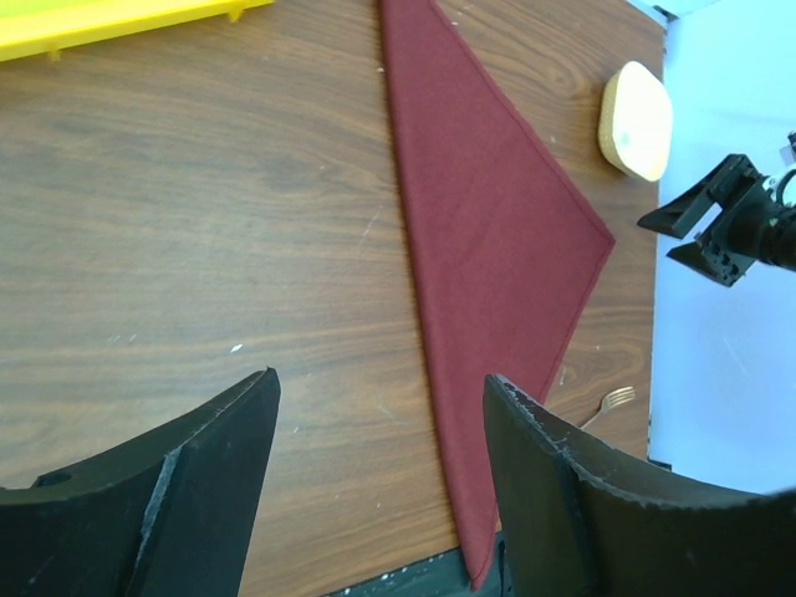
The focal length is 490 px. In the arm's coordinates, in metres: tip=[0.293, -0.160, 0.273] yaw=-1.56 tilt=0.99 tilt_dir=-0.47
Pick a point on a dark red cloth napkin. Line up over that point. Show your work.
Dark red cloth napkin: at (513, 248)
Where the gripper would land: (192, 332)
Offset right in the image: about 0.347 m
Offset up in the image: about 0.085 m
Image right, in the arm's axes = (cos(yaw), sin(yaw)) = (cos(-1.56), sin(-1.56)) = (0.011, -1.000)
Image up, in the arm's axes = (-sin(yaw), cos(yaw)) = (1.000, 0.011)
Move = offset right * image right + offset up * image up = 0.347 * (0.011, -1.000) + 0.085 * (1.000, 0.011) = (0.089, -0.346) m
Target = tip + move = (0.293, -0.160) + (0.089, -0.346) = (0.382, -0.506) m
Distance to move = sqrt(0.089^2 + (-0.346)^2) = 0.357 m
Lined up already (within 0.02 m)? 0.357 >= 0.02, so no
